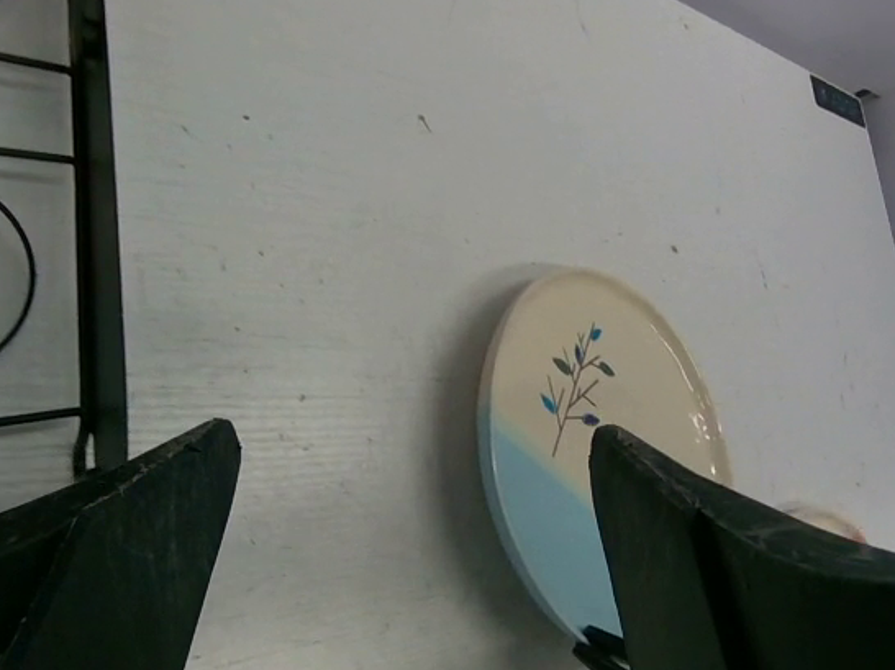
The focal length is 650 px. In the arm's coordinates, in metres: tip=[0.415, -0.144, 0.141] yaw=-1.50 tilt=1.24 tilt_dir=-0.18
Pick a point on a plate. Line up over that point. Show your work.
Plate: at (582, 357)
Going straight down, the gripper lands at: (232, 480)
Offset right in the picture: about 0.186 m
Offset up in the picture: about 0.076 m
Picture right, in the arm's axes = (cos(yaw), sin(yaw)) = (cos(-1.50), sin(-1.50)) = (0.071, -0.997)
Picture up, in the arm's axes = (-sin(yaw), cos(yaw)) = (0.997, 0.071)
Move = offset right * picture right + offset up * picture up = 0.186 * (0.071, -0.997) + 0.076 * (0.997, 0.071) = (0.089, -0.180) m
New position = tip + move = (0.415, -0.144) + (0.089, -0.180) = (0.504, -0.324) m
Distance to move = sqrt(0.089^2 + (-0.180)^2) = 0.201 m
Lined up to begin with (within 0.02 m)? 0.201 >= 0.02, so no
